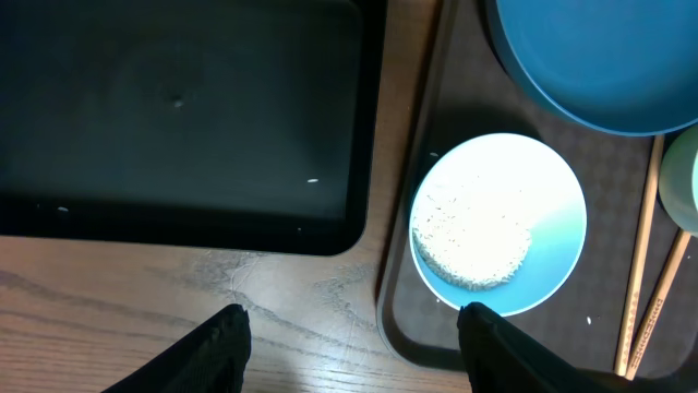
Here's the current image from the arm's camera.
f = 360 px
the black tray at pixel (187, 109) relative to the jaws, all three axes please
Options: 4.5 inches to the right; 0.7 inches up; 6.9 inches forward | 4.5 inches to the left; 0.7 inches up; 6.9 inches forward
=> 4.5 inches to the left; 0.7 inches up; 6.9 inches forward
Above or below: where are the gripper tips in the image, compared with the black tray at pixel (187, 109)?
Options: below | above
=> below
